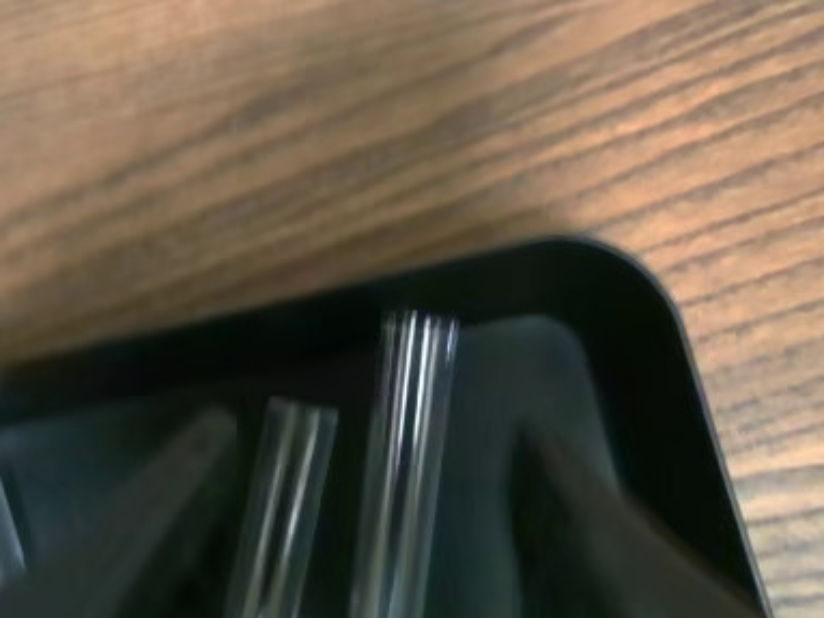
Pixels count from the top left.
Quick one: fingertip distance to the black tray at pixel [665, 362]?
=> The black tray at pixel [665, 362] sits 7.1 centimetres from the gripper's fingertips.
